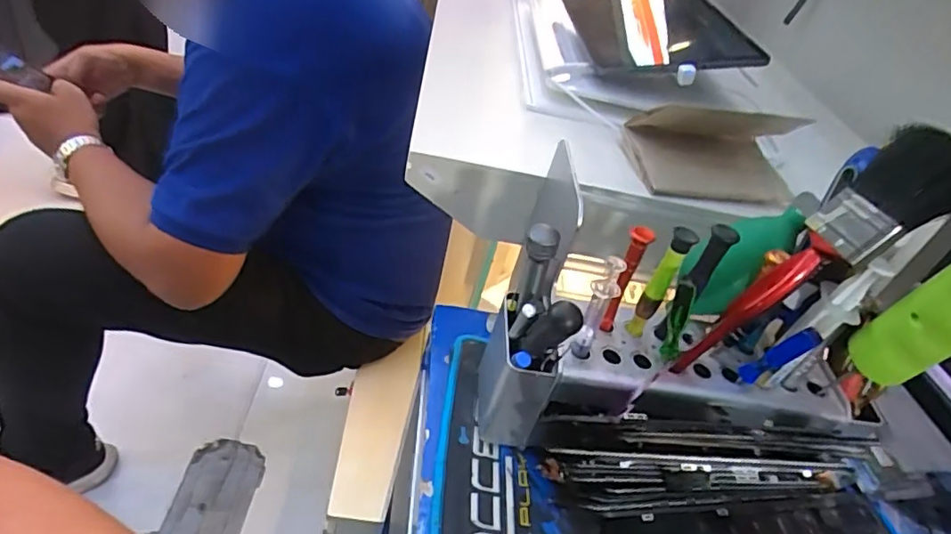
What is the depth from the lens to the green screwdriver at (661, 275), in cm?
36.5
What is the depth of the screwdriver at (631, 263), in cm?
36.1
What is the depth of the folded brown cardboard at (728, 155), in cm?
51.0
